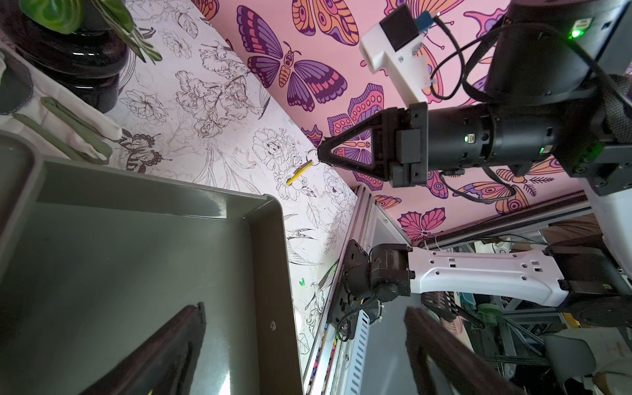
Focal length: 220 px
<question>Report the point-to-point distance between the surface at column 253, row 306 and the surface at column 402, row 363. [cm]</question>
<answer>The vector from the surface at column 253, row 306 to the surface at column 402, row 363 has a length of 49.1 centimetres.</answer>
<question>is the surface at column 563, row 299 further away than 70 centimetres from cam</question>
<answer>No.</answer>
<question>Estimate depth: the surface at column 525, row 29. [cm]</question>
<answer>Seen from the camera, the surface at column 525, row 29 lies at a depth of 15.1 centimetres.</answer>
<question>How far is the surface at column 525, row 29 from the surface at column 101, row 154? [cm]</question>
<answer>In the real scene, the surface at column 525, row 29 and the surface at column 101, row 154 are separated by 42.8 centimetres, point to point.</answer>
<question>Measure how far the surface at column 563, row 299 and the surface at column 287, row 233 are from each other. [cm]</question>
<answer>A string stretched from the surface at column 563, row 299 to the surface at column 287, row 233 would measure 42.5 centimetres.</answer>
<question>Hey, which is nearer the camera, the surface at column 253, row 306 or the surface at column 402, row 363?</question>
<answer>Comparing how far the surface at column 253, row 306 and the surface at column 402, row 363 are from the camera, the nearer is the surface at column 253, row 306.</answer>
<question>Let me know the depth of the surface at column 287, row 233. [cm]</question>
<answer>The surface at column 287, row 233 lies at roughly 44.5 centimetres from the camera.</answer>
